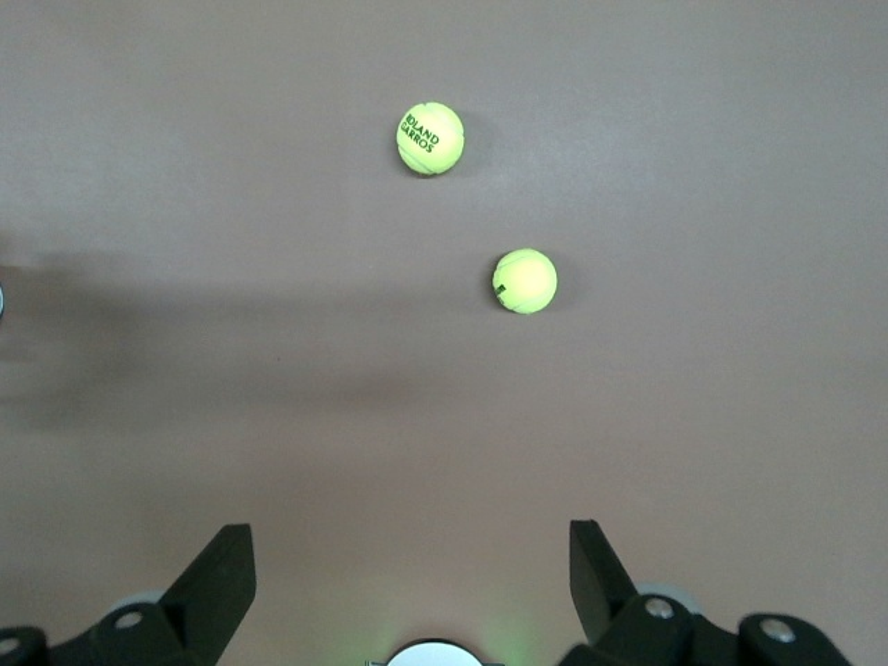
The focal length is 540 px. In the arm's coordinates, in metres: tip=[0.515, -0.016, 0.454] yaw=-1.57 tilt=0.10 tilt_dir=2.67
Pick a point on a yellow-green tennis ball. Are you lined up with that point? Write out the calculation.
Yellow-green tennis ball: pixel (430, 138)
Spot straight below the gripper: (451, 306)
Error right in the picture ~ -0.016 m
Error up in the picture ~ 0.174 m
Picture right, in the arm's axes = (cos(yaw), sin(yaw)) = (cos(-1.57), sin(-1.57)) = (0.001, -1.000)
Picture up, in the arm's axes = (-sin(yaw), cos(yaw)) = (1.000, 0.001)
Move = error right * picture right + error up * picture up = -0.016 * (0.001, -1.000) + 0.174 * (1.000, 0.001) = (0.174, 0.016) m
Goal = tip + move = (0.515, -0.016) + (0.174, 0.016) = (0.689, 0.000) m
Distance to move = sqrt(0.174**2 + 0.016**2) = 0.175 m
Lined up (within 0.02 m)? 0.175 >= 0.02, so no
